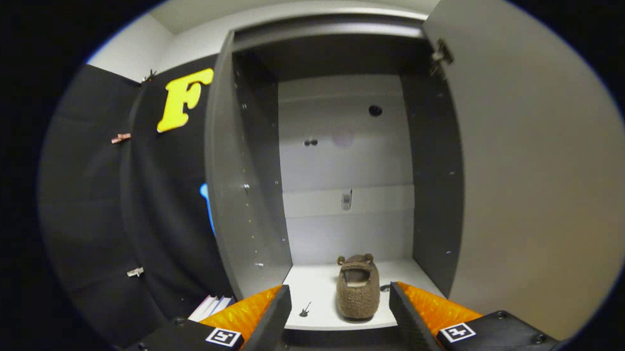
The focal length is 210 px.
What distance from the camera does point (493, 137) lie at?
182mm

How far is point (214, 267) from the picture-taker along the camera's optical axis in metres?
0.666

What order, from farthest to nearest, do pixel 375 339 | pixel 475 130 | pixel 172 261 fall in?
pixel 172 261 → pixel 375 339 → pixel 475 130

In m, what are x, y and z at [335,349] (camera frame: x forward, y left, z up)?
(0.317, -0.035, -0.467)

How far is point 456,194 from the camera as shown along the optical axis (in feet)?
0.873

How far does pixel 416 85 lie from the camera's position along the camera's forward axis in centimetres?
37.8

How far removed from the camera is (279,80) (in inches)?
20.38

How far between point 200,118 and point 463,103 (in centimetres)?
77.6

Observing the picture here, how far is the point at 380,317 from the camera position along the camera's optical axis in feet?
0.838

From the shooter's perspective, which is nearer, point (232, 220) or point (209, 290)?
point (232, 220)

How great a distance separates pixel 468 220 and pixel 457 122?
0.546ft

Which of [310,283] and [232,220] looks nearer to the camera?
[232,220]

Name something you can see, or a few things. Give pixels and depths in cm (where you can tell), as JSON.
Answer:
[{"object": "shoe cabinet", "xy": [246, 172], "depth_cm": 33.5}, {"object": "white bottom shelf", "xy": [316, 283], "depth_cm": 41.0}, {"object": "hinge", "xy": [442, 53]}]

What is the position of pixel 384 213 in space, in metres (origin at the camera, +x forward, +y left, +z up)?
(0.507, -0.187, -0.112)

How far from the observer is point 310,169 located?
1.744ft

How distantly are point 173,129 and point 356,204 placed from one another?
75.8cm

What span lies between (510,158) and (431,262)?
1.018 feet

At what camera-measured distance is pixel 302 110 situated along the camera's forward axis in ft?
1.736
